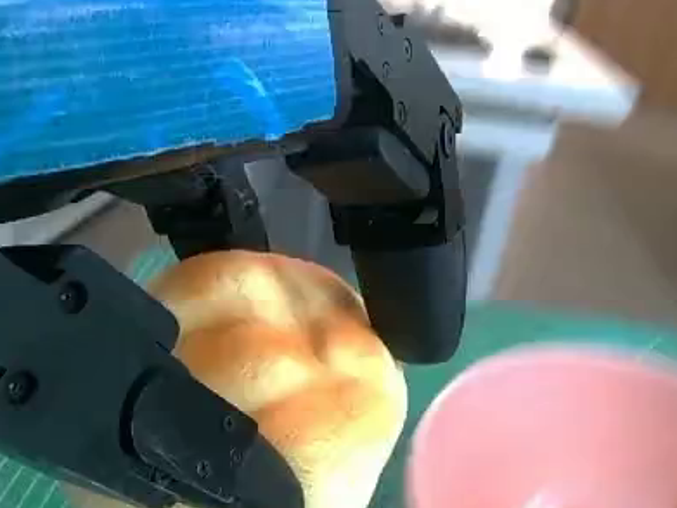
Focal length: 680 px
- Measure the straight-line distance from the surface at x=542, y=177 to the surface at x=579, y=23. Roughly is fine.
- approx. 1.13 metres
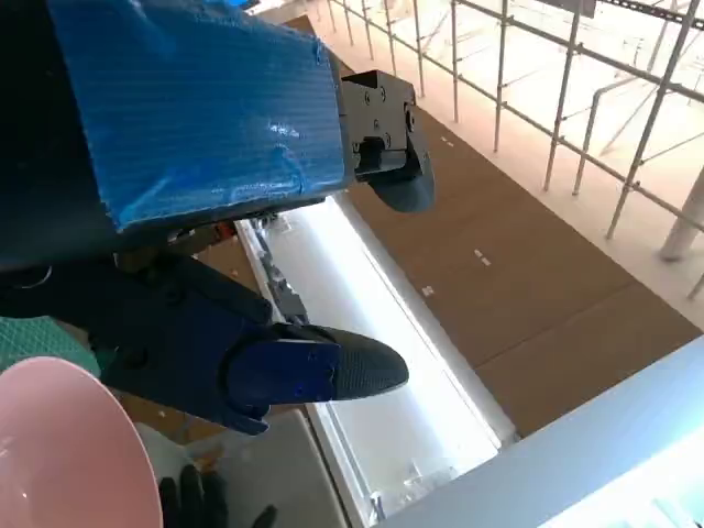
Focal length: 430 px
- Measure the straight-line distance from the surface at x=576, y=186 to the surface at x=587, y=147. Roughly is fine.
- approx. 0.25 metres
